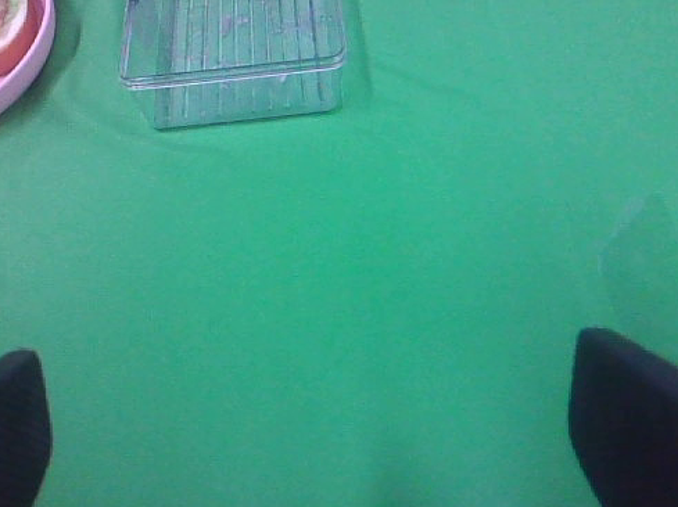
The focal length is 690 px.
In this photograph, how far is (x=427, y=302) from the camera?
0.357 m

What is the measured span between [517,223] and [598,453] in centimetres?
27.1

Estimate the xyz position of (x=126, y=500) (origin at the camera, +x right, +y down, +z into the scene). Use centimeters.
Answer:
(-9.5, 11.0, 31.5)

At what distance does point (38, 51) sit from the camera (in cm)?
43.1

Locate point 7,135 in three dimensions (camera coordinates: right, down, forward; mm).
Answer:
(-209, -75, 426)

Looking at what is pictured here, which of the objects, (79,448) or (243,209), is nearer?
(79,448)

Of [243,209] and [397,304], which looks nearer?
[397,304]

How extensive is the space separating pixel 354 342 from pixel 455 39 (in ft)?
0.731

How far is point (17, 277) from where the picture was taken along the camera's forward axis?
1.226 ft

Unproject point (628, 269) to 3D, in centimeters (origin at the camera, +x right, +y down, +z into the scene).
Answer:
(14.5, 0.7, 36.1)

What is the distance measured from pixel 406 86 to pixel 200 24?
0.507ft

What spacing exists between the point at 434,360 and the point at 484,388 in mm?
26

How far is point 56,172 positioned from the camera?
409 mm

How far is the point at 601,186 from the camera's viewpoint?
388mm

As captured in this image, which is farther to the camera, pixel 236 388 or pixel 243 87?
pixel 243 87

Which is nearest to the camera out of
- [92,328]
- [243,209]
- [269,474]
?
[269,474]

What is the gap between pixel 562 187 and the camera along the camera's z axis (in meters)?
0.388

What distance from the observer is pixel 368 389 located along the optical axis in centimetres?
33.5

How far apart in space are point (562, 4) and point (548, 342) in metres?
0.244

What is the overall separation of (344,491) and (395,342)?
7.3cm

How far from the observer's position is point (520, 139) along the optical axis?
40.7cm

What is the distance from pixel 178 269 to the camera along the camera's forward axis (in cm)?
37.2

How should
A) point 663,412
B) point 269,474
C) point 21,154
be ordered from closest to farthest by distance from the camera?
point 663,412, point 269,474, point 21,154
